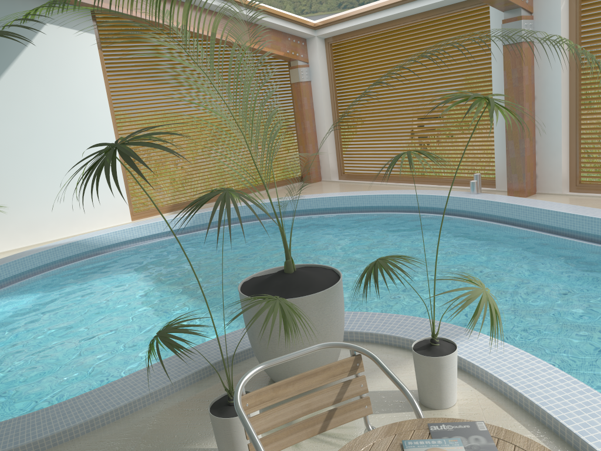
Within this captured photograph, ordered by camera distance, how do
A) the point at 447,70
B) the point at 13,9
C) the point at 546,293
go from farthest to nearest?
the point at 447,70
the point at 13,9
the point at 546,293

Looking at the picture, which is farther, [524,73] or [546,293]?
[524,73]

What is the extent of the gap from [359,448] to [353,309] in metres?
3.52

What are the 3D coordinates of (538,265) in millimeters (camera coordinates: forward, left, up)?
(5581, -2552, -431)

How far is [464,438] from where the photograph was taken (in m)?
1.49

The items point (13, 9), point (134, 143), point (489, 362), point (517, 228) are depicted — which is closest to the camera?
point (134, 143)

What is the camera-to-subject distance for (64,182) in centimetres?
868

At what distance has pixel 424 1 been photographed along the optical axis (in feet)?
28.2

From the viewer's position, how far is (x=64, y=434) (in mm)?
2965

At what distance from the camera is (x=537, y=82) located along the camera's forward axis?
7.44 meters

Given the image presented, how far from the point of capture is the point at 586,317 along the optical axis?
428 cm

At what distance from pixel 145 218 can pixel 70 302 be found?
352 cm

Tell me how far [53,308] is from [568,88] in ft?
24.2

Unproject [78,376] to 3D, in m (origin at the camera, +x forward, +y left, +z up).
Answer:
(4.32, 1.84, -1.26)

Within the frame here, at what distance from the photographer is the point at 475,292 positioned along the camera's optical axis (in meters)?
2.52

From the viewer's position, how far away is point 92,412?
3103 mm

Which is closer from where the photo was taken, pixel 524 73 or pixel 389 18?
pixel 524 73

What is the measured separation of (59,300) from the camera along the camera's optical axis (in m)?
6.36

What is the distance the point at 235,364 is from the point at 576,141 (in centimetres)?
620

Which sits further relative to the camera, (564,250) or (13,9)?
(13,9)

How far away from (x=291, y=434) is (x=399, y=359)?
1579 millimetres

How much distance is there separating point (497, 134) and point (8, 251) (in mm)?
7926

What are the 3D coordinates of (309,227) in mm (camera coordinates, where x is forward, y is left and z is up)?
(8577, -150, -34)
